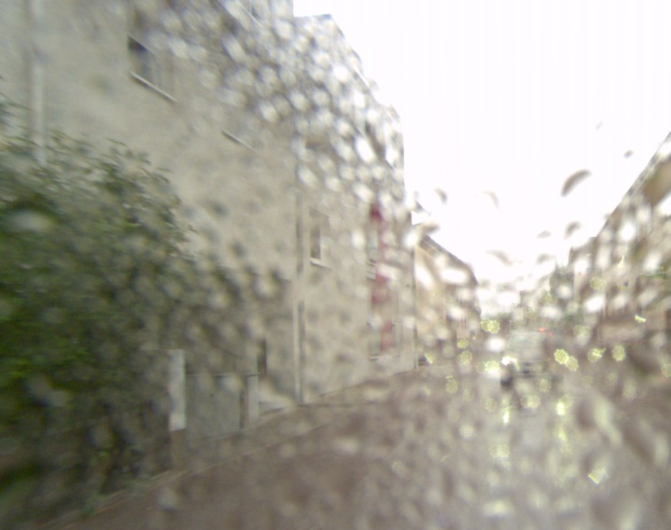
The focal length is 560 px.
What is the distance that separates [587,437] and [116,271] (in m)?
6.09

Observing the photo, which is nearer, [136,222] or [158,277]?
[136,222]

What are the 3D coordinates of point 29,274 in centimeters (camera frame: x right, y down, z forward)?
(-209, 11, 497)

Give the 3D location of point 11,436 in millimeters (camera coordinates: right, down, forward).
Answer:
(-2315, 1339, 5029)

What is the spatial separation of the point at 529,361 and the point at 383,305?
540cm

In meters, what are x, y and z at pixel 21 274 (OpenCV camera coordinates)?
(-2.20, 0.12, 5.11)

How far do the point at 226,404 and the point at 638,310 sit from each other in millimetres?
18990

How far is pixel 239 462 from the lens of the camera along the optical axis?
765 centimetres

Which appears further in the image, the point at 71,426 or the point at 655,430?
the point at 655,430

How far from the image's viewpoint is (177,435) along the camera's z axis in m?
6.31

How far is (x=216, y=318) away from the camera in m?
13.0

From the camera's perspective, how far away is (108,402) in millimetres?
5642

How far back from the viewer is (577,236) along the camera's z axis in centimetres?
4724

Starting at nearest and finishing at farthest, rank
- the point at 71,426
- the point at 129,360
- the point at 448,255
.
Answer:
the point at 71,426 → the point at 129,360 → the point at 448,255

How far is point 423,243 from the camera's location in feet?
101

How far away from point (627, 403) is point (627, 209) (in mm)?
15725

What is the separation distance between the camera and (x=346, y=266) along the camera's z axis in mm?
15397

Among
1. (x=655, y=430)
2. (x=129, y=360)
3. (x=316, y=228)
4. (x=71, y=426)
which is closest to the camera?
(x=71, y=426)

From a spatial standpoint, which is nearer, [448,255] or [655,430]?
[655,430]

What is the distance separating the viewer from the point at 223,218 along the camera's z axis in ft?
34.1

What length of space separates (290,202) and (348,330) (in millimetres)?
4108

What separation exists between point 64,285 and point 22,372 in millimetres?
812

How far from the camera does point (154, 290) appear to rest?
19.5 ft
